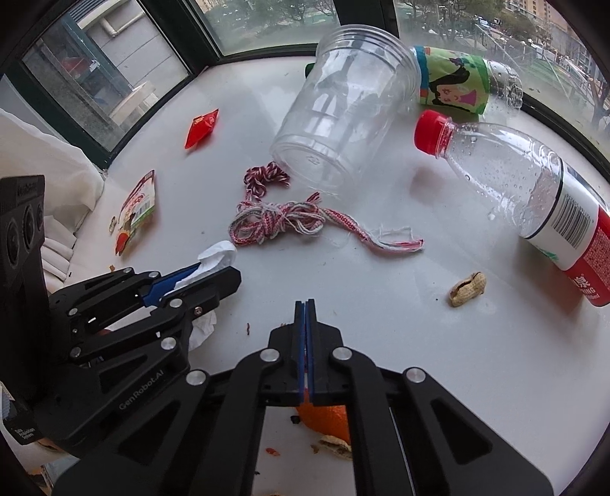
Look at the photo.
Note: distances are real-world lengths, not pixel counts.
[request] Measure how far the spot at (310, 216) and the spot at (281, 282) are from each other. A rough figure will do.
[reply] About 5 cm.
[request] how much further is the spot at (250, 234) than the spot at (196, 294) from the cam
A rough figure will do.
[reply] 5 cm farther.
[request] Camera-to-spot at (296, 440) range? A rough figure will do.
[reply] 11 cm or so.
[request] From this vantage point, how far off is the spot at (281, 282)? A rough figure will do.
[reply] Somewhere near 15 cm.
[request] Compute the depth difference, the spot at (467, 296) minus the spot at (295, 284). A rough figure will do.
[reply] About -4 cm.
